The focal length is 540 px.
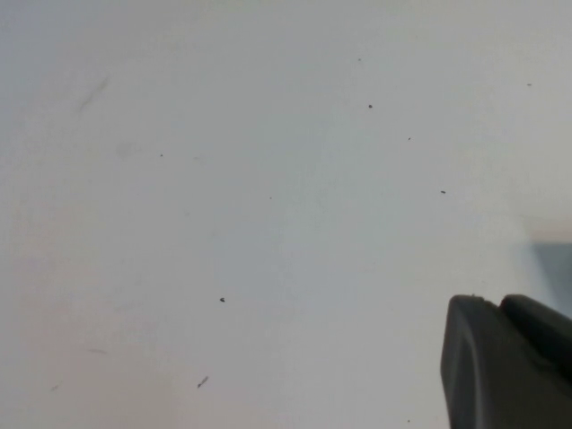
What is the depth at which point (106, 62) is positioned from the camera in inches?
19.48

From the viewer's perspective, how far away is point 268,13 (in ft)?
1.84

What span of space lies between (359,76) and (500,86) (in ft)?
0.37

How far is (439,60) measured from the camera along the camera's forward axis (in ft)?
1.58

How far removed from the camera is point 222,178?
37.6cm

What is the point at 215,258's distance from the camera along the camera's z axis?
32.2 cm

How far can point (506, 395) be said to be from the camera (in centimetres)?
7.4

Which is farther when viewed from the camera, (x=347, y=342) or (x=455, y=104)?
(x=455, y=104)

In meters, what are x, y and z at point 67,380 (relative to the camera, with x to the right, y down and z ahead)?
(-0.107, 0.082, 0.268)

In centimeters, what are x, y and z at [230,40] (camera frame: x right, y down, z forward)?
(-5.3, -16.5, 51.9)

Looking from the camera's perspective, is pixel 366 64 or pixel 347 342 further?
pixel 366 64

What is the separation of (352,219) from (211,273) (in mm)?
95

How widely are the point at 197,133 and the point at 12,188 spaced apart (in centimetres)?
13.3

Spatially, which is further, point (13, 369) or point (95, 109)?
point (95, 109)

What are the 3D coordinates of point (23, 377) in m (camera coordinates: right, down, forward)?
(-0.131, 0.081, 0.271)

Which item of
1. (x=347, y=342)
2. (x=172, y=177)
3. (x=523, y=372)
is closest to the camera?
(x=523, y=372)

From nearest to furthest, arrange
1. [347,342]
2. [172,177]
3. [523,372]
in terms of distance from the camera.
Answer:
[523,372]
[347,342]
[172,177]

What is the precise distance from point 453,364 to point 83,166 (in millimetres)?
337

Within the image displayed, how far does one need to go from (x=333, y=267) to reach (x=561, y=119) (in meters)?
0.22

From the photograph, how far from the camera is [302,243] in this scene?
328 millimetres

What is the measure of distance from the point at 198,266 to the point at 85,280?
0.07 metres

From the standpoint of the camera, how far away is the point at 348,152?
0.39m

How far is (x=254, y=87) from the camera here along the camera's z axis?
458mm
